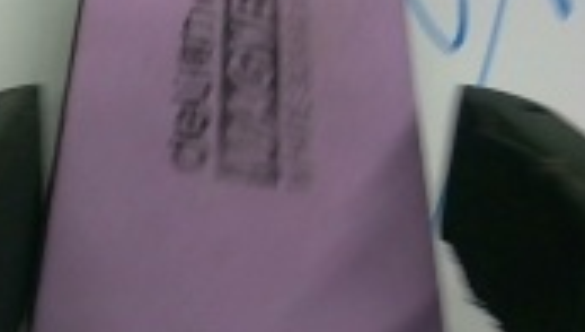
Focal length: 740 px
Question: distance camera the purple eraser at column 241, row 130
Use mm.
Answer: ~91 millimetres.

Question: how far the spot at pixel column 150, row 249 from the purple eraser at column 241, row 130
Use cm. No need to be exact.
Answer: ~2 centimetres.

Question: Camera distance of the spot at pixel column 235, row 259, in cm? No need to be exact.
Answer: ~8 centimetres.

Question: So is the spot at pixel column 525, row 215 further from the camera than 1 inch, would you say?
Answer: Yes.

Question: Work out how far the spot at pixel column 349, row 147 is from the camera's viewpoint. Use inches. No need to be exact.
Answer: ~4 inches.

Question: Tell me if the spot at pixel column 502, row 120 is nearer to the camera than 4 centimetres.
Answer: No.

